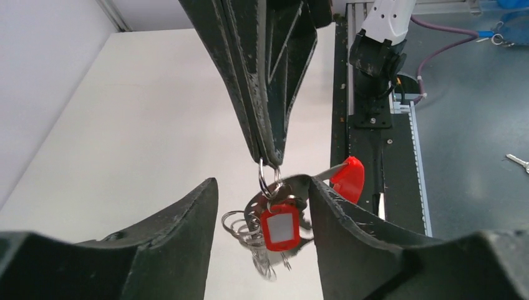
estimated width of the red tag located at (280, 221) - 2.0 centimeters
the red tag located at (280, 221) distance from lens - 14.1 centimeters
